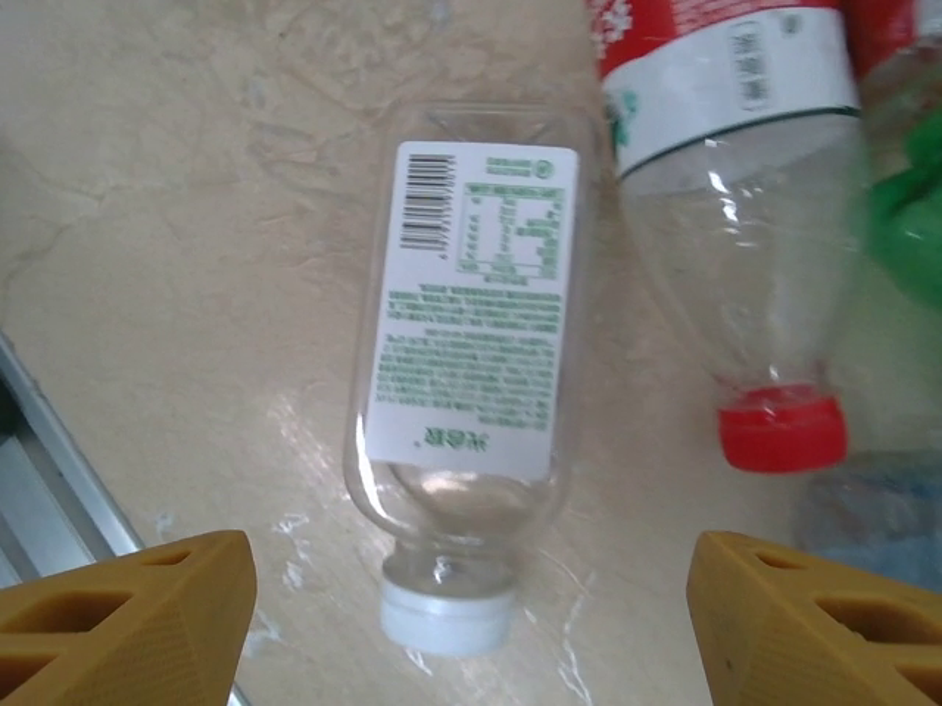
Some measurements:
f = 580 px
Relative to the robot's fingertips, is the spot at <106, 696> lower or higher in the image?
Lower.
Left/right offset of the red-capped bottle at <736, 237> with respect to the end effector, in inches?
2.7 in to the right.
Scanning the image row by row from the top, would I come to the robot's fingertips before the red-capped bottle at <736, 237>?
No.
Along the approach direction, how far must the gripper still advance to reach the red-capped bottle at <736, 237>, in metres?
Approx. 0.081 m.
